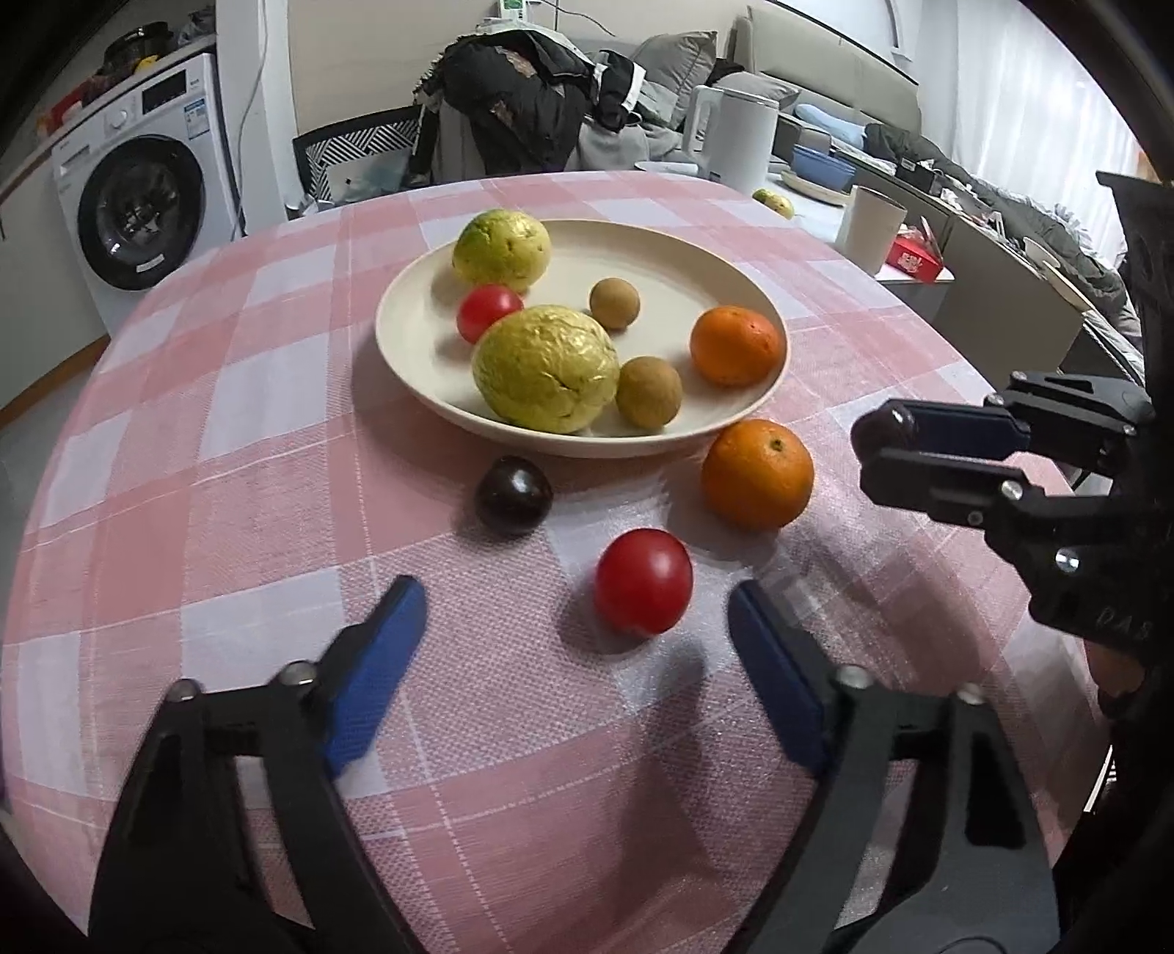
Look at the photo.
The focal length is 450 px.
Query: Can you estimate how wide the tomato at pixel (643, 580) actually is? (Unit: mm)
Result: 27 mm.
